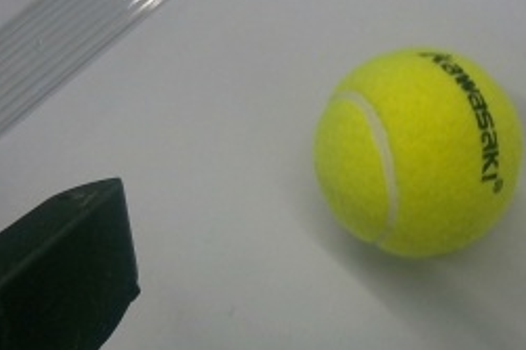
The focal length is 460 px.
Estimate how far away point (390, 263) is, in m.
0.174
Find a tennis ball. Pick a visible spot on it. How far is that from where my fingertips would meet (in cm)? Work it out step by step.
Where the fingertips would meet: at (355, 229), depth ≈ 11.2 cm
Tennis ball: at (418, 135), depth ≈ 12.1 cm
Forward = object depth - fingertip depth = 12.1 - 11.2 = 0.9 cm
Right of the fingertips ≈ 1.7 cm
Down from the fingertips ≈ -2.4 cm
Distance = √(forward² + right² + down²) = √(0.9² + 1.7² + (-2.4)²) = 3.1 cm
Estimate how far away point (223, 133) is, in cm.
22.4
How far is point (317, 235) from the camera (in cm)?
18.6
